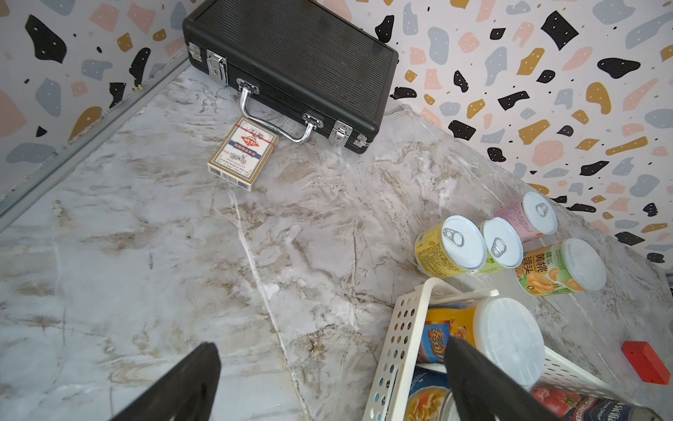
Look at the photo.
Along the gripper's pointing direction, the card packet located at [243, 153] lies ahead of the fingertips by 26 cm.
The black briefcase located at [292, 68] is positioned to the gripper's left.
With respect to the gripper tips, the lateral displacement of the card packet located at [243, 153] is 12 cm to the left.
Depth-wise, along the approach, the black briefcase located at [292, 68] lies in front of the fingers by 33 cm.
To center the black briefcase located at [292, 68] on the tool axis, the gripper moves 6 cm to the left and 11 cm up.
